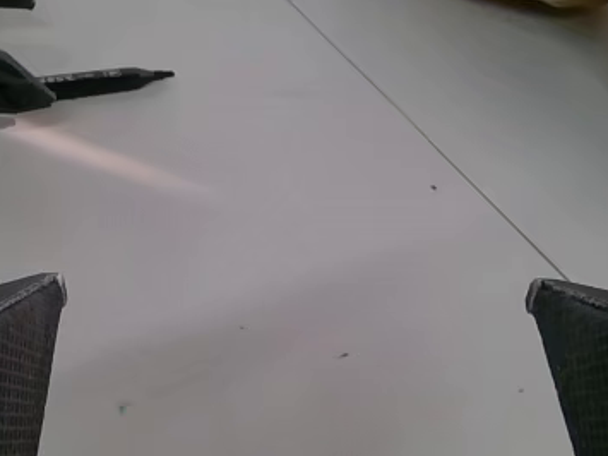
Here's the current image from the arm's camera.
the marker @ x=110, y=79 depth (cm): 32.3
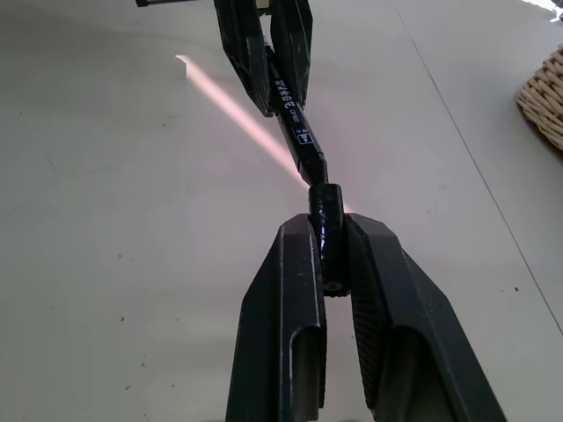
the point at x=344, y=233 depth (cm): 9.9
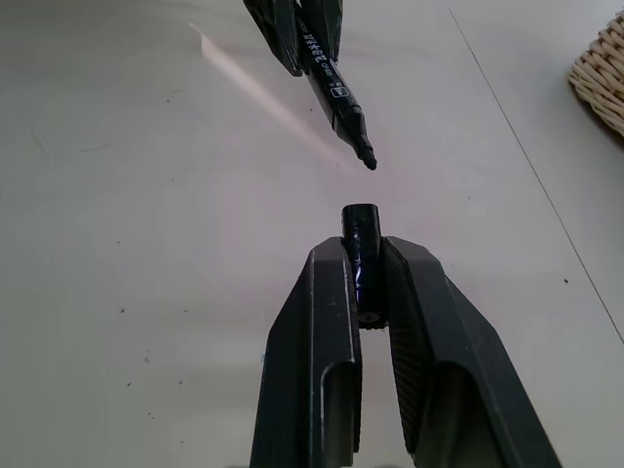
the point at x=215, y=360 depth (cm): 14.4
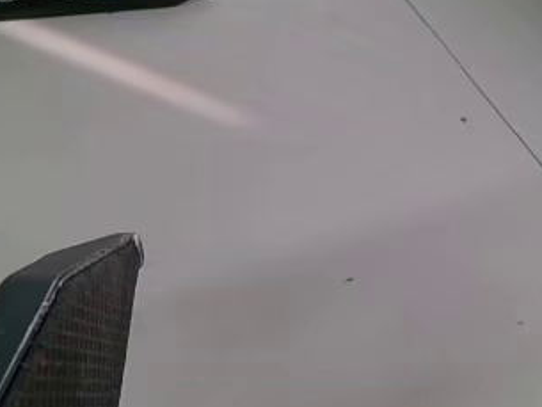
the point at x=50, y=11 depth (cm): 32.8
